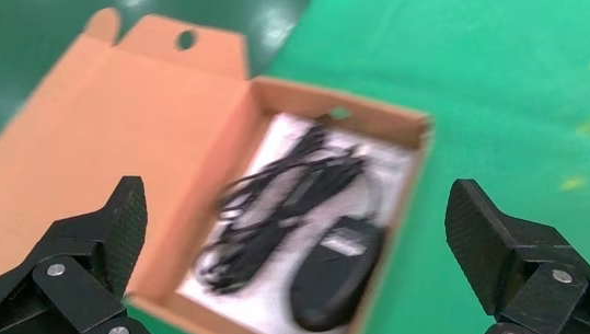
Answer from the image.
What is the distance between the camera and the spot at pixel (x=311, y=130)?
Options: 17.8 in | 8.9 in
17.8 in
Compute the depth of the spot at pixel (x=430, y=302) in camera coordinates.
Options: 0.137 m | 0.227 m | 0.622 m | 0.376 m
0.376 m
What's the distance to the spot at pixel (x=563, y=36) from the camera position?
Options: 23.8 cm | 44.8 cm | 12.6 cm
44.8 cm
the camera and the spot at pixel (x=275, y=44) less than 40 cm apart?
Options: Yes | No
No
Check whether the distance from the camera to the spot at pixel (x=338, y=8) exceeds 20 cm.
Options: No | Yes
Yes
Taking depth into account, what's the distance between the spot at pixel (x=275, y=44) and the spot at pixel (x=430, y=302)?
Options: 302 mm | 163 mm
302 mm
